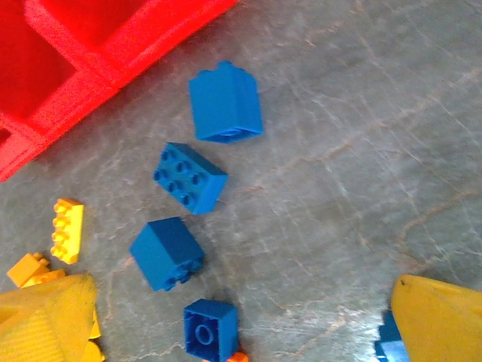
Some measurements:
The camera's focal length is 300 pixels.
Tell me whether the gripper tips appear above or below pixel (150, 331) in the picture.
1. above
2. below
1. above

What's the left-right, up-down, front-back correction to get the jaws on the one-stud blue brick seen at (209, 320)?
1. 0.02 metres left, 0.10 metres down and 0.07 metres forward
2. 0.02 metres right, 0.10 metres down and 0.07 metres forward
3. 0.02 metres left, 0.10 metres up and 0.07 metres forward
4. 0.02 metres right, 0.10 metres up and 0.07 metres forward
1. 0.02 metres left, 0.10 metres down and 0.07 metres forward

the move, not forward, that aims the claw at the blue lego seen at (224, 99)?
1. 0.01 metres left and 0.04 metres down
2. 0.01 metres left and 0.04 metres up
2. 0.01 metres left and 0.04 metres up

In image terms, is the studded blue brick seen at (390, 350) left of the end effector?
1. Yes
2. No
2. No

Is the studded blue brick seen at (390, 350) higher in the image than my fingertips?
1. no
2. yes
1. no

